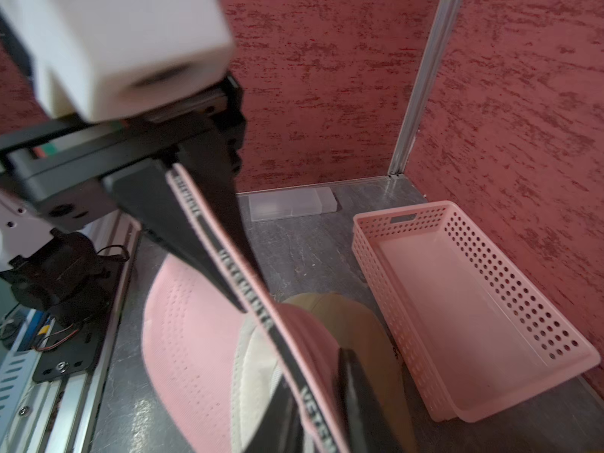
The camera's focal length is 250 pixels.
closer: the spot at pixel 506,216 or the corner post at 416,97 - the spot at pixel 506,216
the spot at pixel 264,417 vs the spot at pixel 267,18 nearer - the spot at pixel 264,417
nearest to cam (the spot at pixel 86,389|the spot at pixel 165,192) - the spot at pixel 165,192
distance from camera to the spot at pixel 490,191 - 529 mm
depth reading for the spot at pixel 334,204 - 634 mm
straight-line distance the spot at pixel 334,204 to the corner post at 416,97 - 363 mm
